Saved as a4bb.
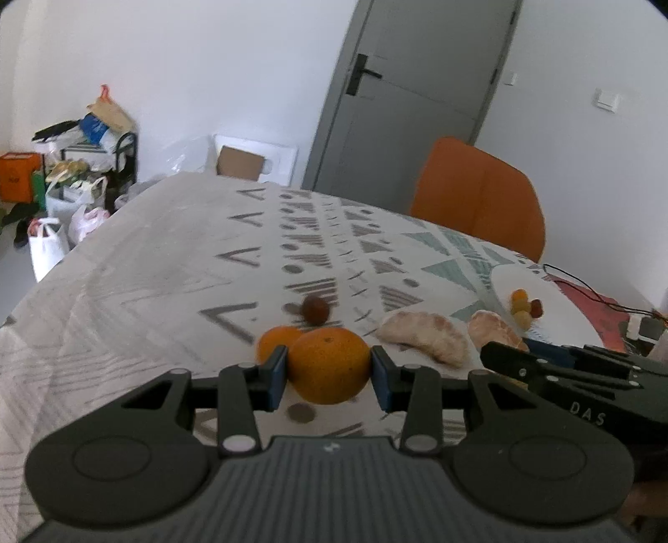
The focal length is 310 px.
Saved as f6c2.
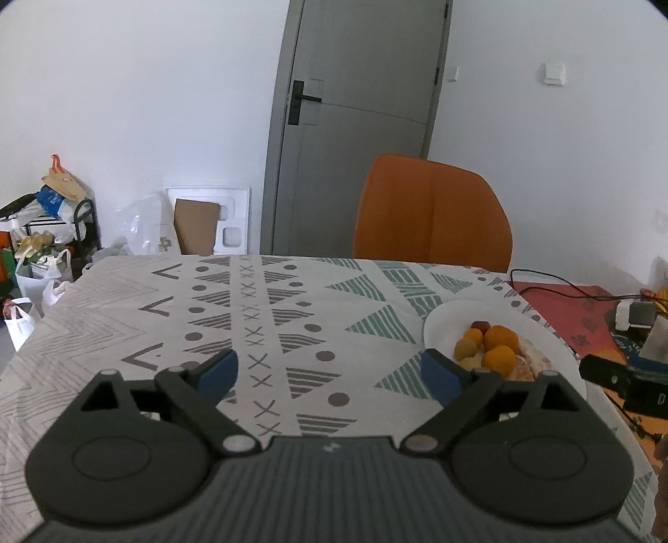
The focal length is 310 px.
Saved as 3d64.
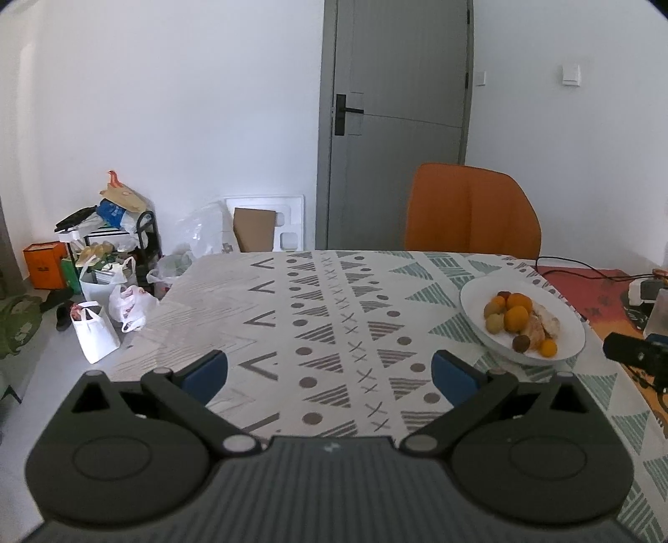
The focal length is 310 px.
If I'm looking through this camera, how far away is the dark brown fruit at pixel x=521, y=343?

It's 34.6 cm away.

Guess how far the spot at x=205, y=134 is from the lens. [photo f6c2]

About 136.0 cm from the camera.

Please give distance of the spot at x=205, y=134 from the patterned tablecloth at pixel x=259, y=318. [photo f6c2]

About 140.2 cm, straight-line.

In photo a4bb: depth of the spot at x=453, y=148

Close to 71.4 cm.

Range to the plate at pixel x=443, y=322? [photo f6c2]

Estimated at 33.0 cm.

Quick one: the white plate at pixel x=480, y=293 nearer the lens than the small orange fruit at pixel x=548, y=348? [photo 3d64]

Nope

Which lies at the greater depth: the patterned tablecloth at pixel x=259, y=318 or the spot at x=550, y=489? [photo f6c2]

The patterned tablecloth at pixel x=259, y=318 is farther.

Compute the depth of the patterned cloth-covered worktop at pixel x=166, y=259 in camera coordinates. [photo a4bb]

About 25.6 cm.

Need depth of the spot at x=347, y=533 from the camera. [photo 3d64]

Depth: 3.6 cm.

